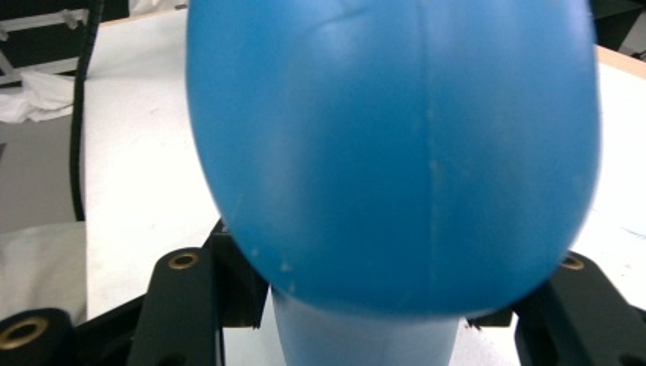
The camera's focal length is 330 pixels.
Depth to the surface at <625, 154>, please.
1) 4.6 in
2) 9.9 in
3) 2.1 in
2) 9.9 in
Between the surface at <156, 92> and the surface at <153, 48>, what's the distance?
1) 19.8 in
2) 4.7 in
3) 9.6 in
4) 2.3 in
2) 4.7 in
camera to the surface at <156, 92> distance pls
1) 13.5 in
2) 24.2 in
1) 13.5 in
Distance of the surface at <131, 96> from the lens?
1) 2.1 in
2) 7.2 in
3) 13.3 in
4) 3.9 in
3) 13.3 in
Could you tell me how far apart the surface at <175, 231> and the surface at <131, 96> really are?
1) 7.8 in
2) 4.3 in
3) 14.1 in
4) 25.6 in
1) 7.8 in
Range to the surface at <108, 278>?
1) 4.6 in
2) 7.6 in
2) 7.6 in
